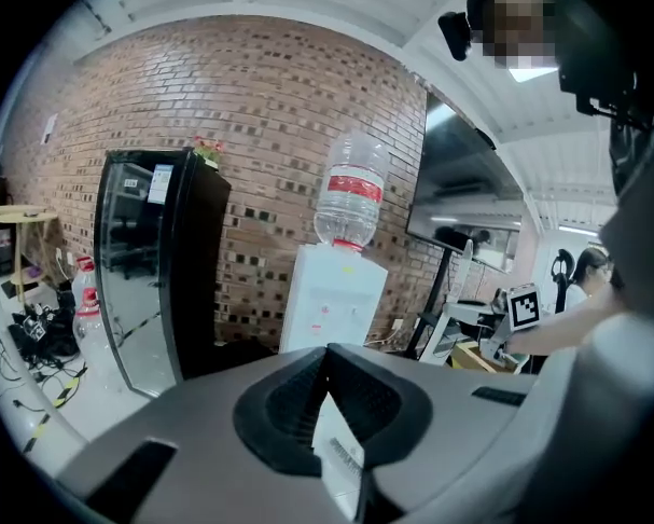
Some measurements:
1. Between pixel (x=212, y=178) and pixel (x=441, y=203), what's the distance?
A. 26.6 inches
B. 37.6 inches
B. 37.6 inches
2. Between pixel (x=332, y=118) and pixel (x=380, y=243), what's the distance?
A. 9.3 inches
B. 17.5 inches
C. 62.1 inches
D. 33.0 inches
D. 33.0 inches
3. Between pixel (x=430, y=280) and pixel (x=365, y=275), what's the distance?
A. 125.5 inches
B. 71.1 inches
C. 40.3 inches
C. 40.3 inches
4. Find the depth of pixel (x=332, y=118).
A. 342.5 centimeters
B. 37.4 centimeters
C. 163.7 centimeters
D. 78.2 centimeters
D. 78.2 centimeters
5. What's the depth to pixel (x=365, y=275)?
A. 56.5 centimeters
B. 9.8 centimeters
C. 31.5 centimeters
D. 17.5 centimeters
A. 56.5 centimeters
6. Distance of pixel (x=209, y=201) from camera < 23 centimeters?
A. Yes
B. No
B. No
